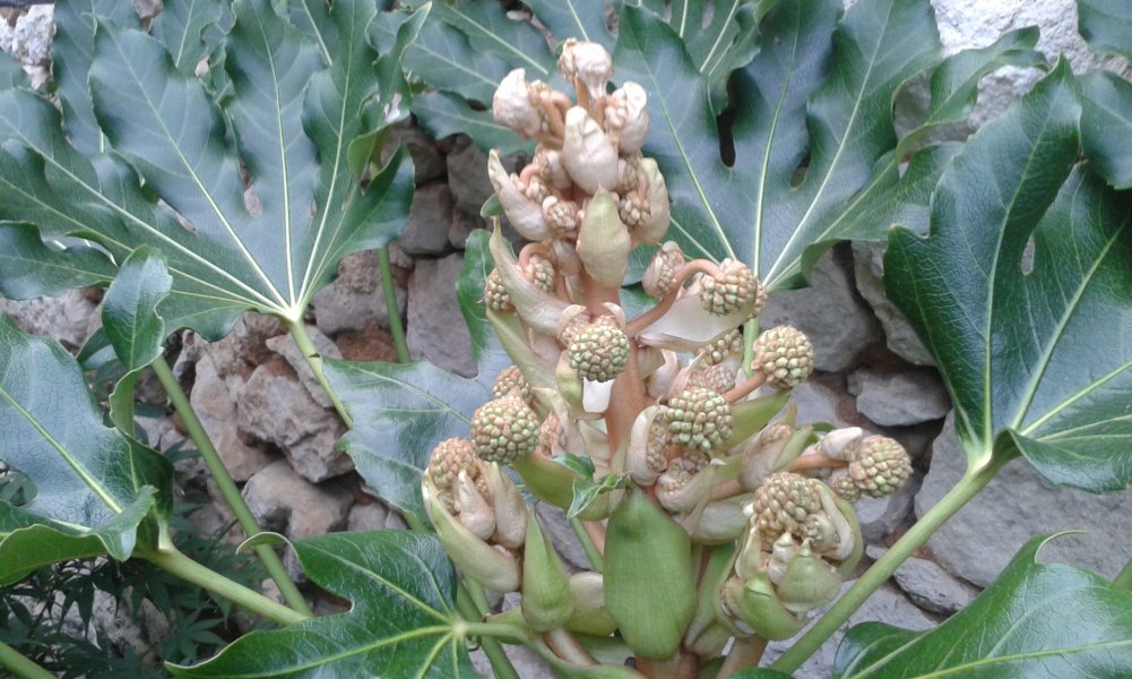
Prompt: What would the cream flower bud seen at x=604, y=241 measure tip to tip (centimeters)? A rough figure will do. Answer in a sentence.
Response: That's around 3 cm.

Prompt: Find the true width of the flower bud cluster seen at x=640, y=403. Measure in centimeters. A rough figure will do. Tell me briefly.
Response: Probably around 16 cm.

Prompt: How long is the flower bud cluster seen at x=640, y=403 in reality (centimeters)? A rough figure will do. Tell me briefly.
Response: About 23 cm.

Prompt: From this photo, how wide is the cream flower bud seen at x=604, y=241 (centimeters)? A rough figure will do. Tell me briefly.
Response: 2 cm wide.

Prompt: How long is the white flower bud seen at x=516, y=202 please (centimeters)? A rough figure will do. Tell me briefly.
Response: Approximately 4 cm.

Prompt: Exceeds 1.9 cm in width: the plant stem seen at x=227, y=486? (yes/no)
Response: no

